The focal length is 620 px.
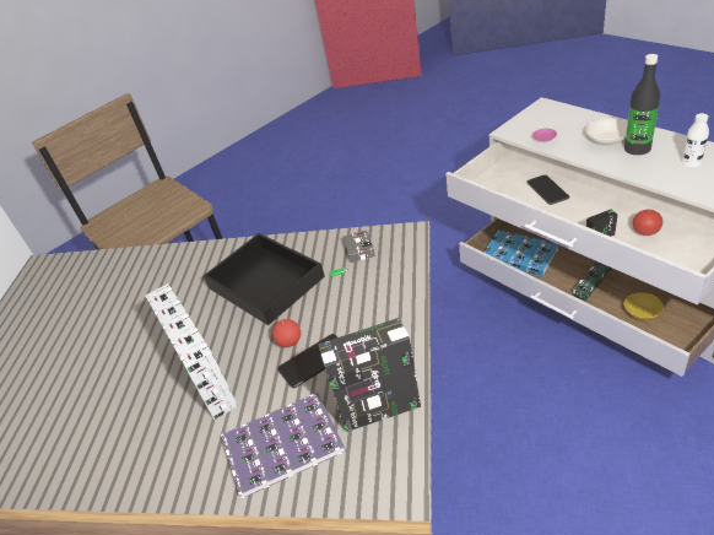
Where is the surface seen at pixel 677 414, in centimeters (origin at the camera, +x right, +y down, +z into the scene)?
(97.1, 44.8, 196.4)

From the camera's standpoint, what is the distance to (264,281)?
5.381 feet

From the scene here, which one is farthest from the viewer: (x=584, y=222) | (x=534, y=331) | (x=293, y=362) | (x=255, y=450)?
(x=534, y=331)

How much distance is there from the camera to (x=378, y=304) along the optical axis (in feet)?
4.957

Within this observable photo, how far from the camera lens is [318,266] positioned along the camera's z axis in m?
1.584

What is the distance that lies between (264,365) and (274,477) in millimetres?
306

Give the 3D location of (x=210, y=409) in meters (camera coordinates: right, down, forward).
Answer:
(-0.315, 0.304, 1.306)

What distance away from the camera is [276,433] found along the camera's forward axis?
125.9 centimetres

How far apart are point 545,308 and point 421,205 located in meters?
0.841

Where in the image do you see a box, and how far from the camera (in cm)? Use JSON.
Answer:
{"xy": [191, 351], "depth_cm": 123.6}

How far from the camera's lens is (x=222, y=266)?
166.4 cm

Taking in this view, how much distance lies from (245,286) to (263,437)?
0.494m

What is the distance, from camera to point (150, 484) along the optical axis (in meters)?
1.234

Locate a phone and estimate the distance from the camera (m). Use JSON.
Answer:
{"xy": [304, 365], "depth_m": 1.395}

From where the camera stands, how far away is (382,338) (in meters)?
1.145

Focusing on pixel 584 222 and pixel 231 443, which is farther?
pixel 584 222

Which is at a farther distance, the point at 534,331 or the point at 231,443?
the point at 534,331

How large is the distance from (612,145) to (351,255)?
39.69 inches

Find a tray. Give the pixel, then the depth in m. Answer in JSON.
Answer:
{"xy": [264, 277], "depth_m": 1.651}

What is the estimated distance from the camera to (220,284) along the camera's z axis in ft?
5.231
